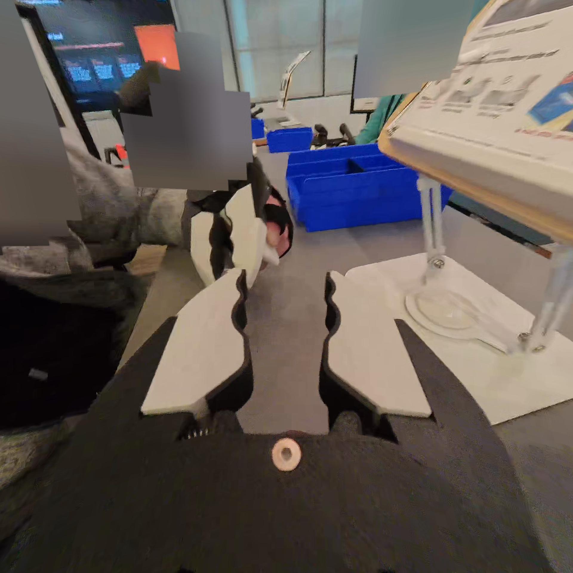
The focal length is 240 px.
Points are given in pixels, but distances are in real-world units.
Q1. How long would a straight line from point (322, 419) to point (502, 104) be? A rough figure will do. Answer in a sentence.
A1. A string stretched from point (322, 419) to point (502, 104) would measure 28 centimeters.

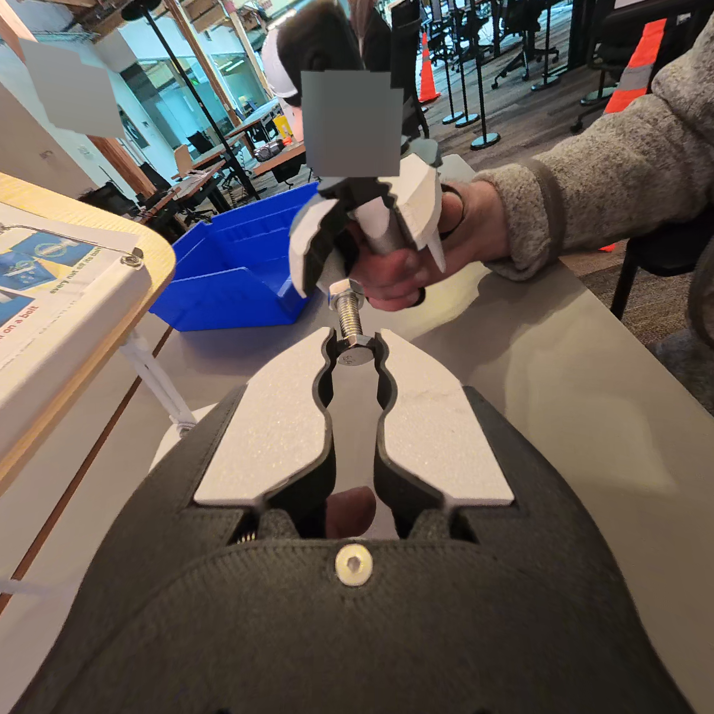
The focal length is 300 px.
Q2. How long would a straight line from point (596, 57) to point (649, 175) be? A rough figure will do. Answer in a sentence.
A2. A string stretched from point (596, 57) to point (649, 175) would measure 277 centimeters.

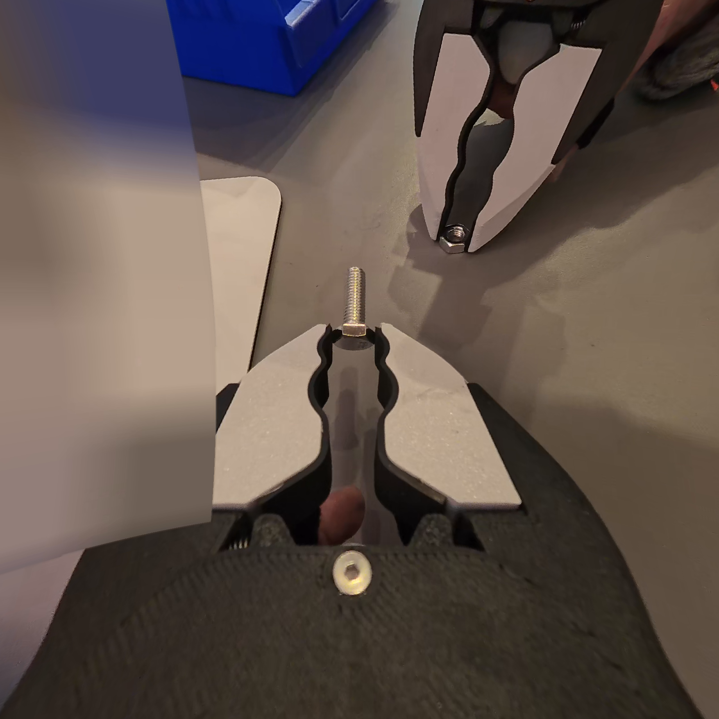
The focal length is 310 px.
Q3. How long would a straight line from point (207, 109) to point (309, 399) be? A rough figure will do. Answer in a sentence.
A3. A string stretched from point (207, 109) to point (309, 399) would measure 34 centimeters.

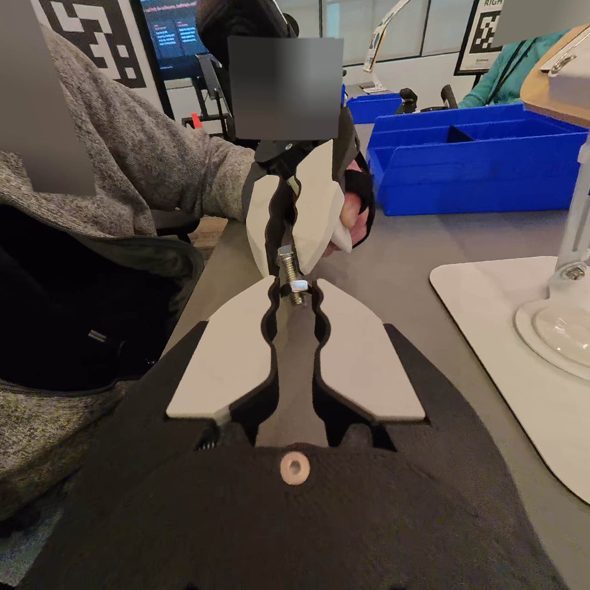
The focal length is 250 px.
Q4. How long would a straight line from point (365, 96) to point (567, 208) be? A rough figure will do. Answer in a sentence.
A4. A string stretched from point (365, 96) to point (567, 208) would measure 146 centimeters.

